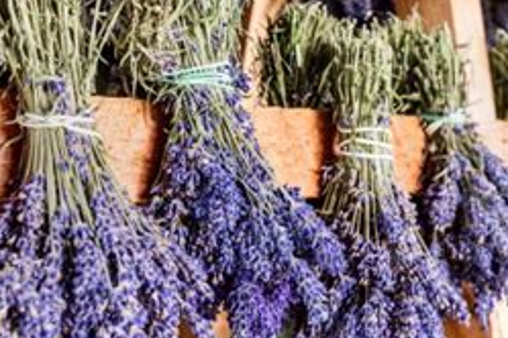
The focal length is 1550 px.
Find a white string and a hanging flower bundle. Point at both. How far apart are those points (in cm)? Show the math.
White string: pixel (60, 123), depth ≈ 109.4 cm
Hanging flower bundle: pixel (213, 125), depth ≈ 116.8 cm
Difference in the image plane ≈ 10.0 cm
Depth difference = 116.8 - 109.4 = 7.4 cm
Distance = sqrt(difference in the image plane^2 + depth difference^2) = sqrt(10.0^2 + 7.4^2) = 12.4 cm
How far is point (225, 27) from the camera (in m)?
1.21
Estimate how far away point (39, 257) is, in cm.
106.8
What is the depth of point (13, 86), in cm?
110.7
